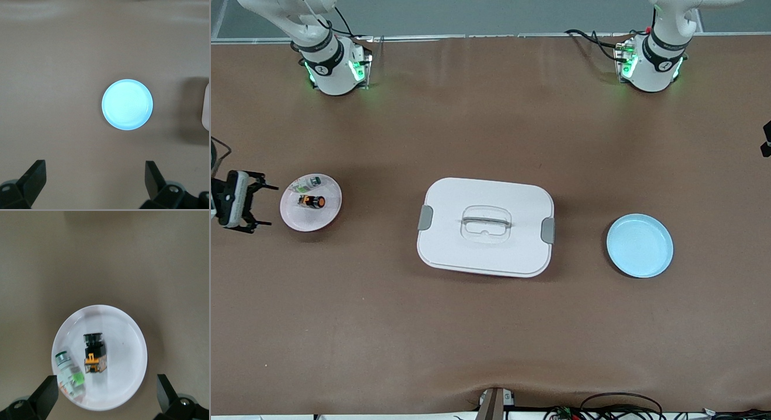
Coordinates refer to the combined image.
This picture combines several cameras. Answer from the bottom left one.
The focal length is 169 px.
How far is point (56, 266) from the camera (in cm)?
38.2
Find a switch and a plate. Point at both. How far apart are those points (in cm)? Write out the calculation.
Switch: pixel (94, 354), depth ≈ 28.5 cm
Plate: pixel (130, 342), depth ≈ 30.2 cm
Offset across the image ≈ 6.5 cm
Depth offset = 30.2 - 28.5 = 1.7 cm
Distance = √(offset across the image² + depth offset²) = √(6.5² + 1.7²) = 6.7 cm
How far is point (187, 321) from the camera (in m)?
0.287
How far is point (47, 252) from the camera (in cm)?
39.8
